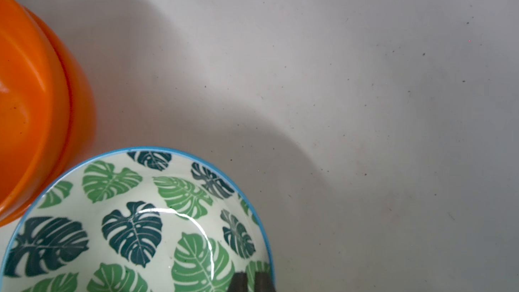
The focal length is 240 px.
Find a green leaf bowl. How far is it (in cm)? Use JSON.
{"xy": [131, 243], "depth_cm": 15.2}
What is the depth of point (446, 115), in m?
0.197
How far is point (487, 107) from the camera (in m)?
0.201
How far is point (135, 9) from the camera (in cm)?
17.4
